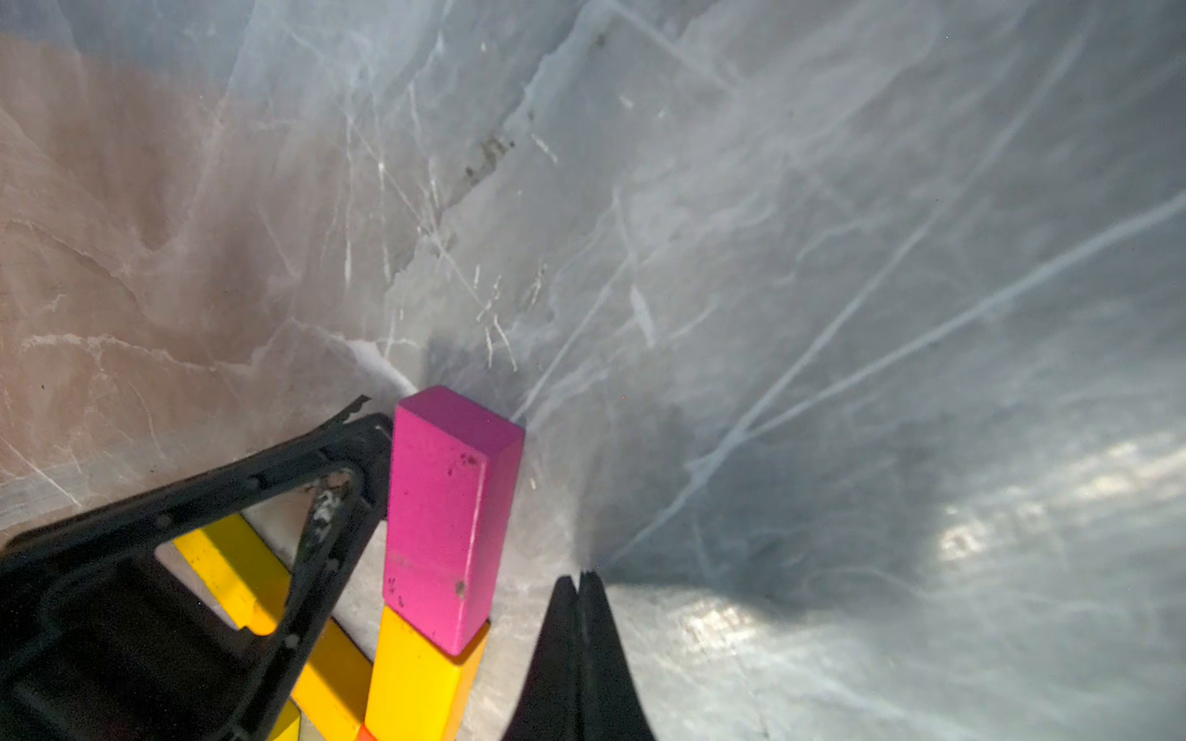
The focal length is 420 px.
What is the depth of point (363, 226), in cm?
11.0
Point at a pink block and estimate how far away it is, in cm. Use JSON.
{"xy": [454, 449], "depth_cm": 9.5}
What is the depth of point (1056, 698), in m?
0.066
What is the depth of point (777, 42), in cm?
6.3
